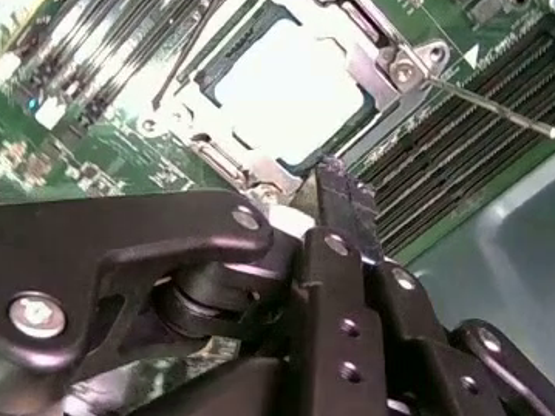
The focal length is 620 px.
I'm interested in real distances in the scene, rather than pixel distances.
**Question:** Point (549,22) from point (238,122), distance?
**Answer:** 11.4 centimetres

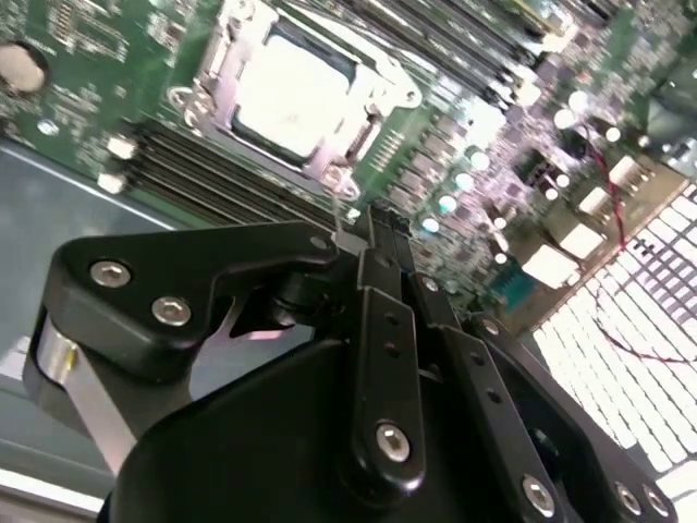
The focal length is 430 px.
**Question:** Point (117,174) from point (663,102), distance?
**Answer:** 25.7 centimetres

